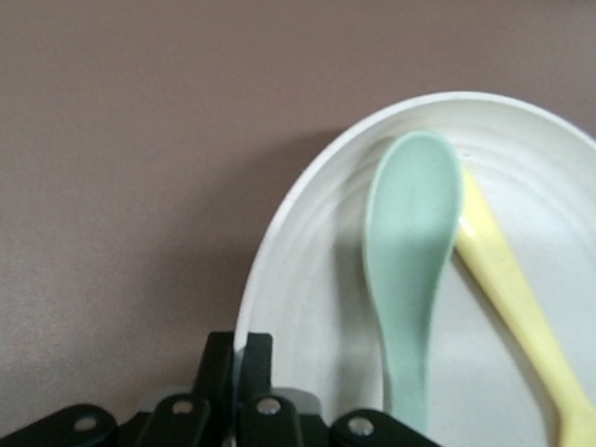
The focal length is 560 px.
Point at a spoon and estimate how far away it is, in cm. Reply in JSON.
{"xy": [414, 201], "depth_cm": 18.1}
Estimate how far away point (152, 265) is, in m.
0.21
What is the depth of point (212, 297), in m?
0.21
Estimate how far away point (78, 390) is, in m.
0.20
